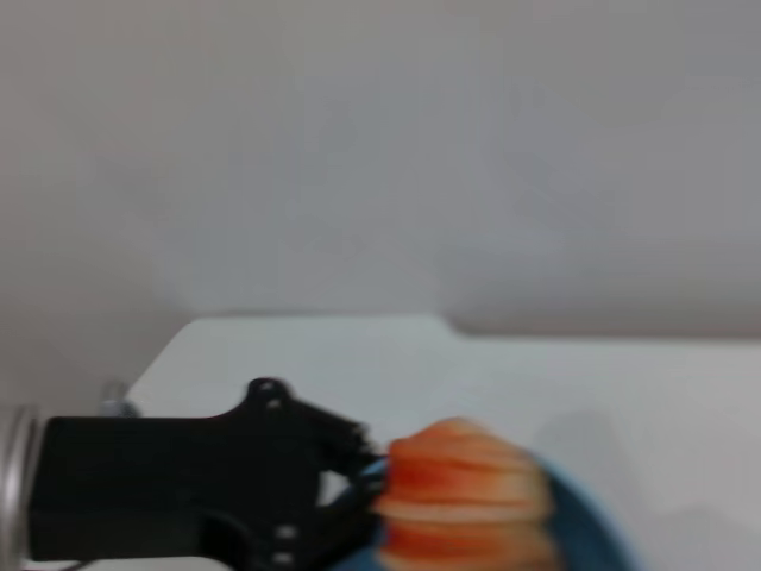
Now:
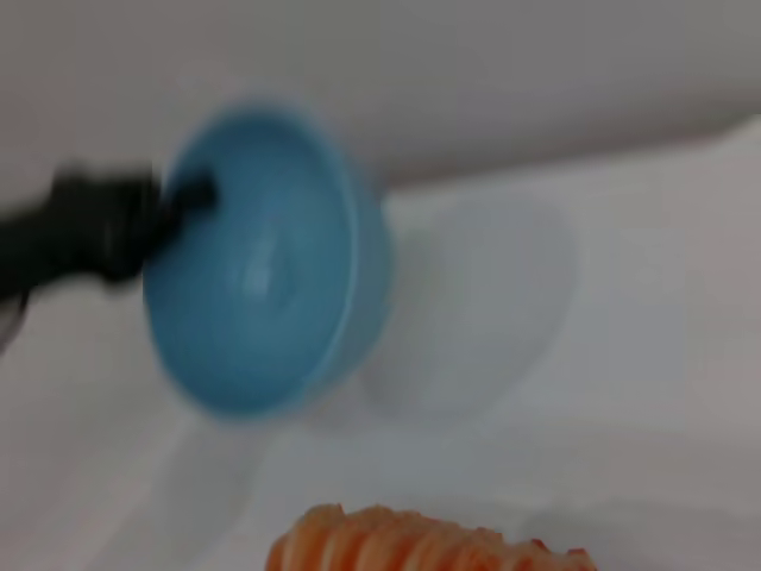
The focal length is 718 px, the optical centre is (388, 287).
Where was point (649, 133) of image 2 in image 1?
out of view
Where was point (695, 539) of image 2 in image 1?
out of view
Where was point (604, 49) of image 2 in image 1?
out of view
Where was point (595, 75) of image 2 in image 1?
out of view
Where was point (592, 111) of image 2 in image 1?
out of view
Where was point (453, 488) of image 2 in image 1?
out of view
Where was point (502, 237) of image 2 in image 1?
[714, 438]
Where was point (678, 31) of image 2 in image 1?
out of view
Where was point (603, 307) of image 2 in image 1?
out of view
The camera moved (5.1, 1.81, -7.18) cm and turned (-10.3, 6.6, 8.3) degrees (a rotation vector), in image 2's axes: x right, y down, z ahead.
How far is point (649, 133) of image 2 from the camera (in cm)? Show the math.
Same point in image 1: out of view, so can't triangulate
Depth by eye ~ 47.9 cm
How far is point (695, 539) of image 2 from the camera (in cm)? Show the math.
Same point in image 1: out of view, so can't triangulate
Depth by eye ~ 30.5 cm
